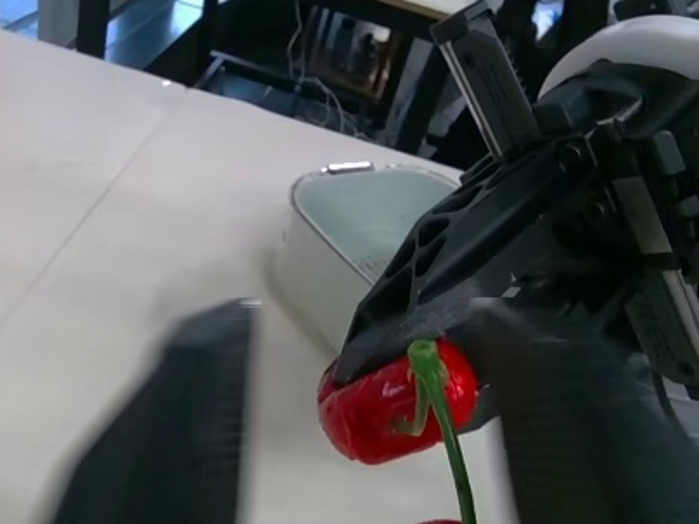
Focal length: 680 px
What depth would a depth sensor at the camera report for the spot at column 71, row 192?
A: 23.6cm
B: 47.8cm
C: 33.6cm
-> B
Less than 20cm between the lens and the spot at column 407, row 421?
A: No
B: Yes
-> B
The spot at column 665, row 364 or the spot at column 291, row 265, farther from camera?
A: the spot at column 665, row 364
B: the spot at column 291, row 265
-> B
